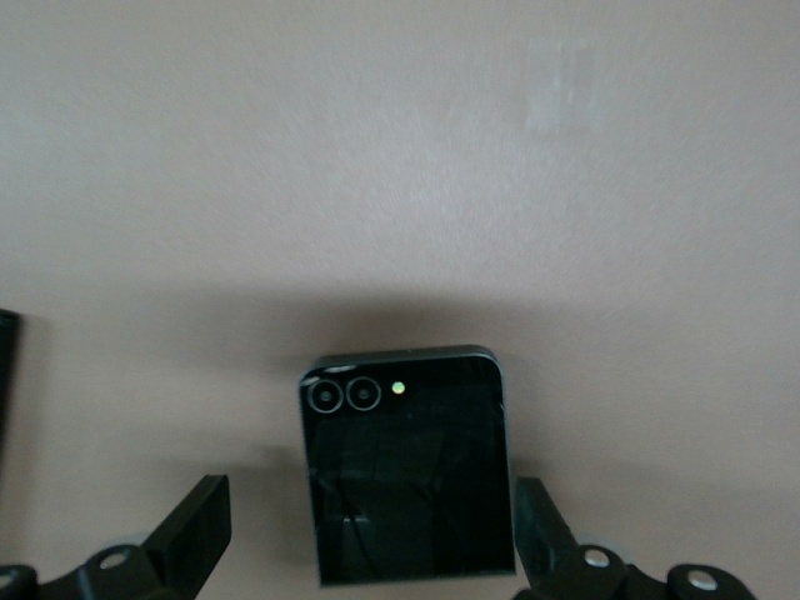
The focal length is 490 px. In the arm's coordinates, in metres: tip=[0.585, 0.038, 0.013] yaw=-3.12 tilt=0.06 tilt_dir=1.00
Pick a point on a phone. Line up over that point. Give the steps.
Phone: pixel (404, 428)
Where the gripper would land: (373, 488)
Error right in the picture ≈ 0.011 m
Error up in the picture ≈ 0.022 m
Picture right, in the arm's axes = (cos(yaw), sin(yaw)) = (cos(-3.12), sin(-3.12)) = (-1.000, -0.022)
Picture up, in the arm's axes = (-sin(yaw), cos(yaw)) = (0.022, -1.000)
Move = error right × picture right + error up × picture up = 0.011 × (-1.000, -0.022) + 0.022 × (0.022, -1.000) = (-0.011, -0.022) m
Target = tip + move = (0.585, 0.038) + (-0.011, -0.022) = (0.574, 0.016) m
Distance to move = √((-0.011)² + (-0.022)²) = 0.025 m
Lined up before the move (within 0.02 m)? 0.025 ≥ 0.02, so no
